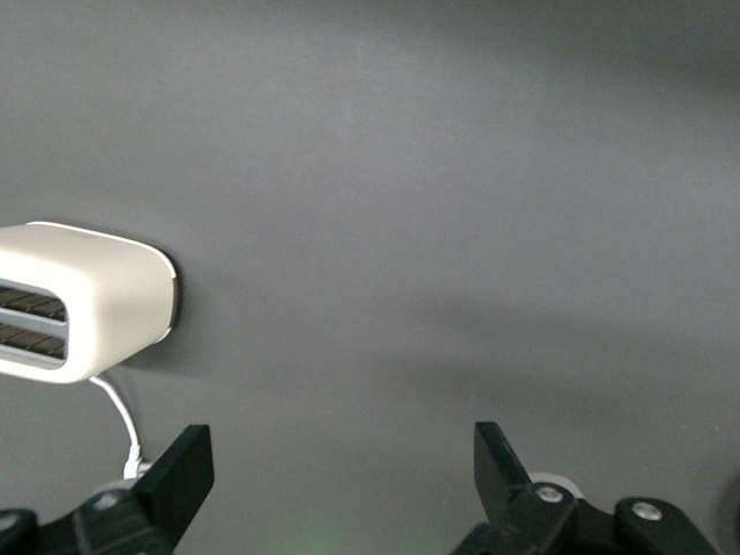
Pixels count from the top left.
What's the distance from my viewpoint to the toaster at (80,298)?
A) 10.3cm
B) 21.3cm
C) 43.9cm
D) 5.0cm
C

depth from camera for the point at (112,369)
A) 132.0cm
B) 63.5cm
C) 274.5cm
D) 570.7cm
B

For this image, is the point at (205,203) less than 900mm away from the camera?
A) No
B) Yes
B

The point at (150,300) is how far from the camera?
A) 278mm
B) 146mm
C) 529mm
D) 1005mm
C

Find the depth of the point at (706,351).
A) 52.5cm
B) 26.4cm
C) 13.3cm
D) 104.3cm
A

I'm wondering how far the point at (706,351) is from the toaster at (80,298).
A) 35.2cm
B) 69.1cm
B

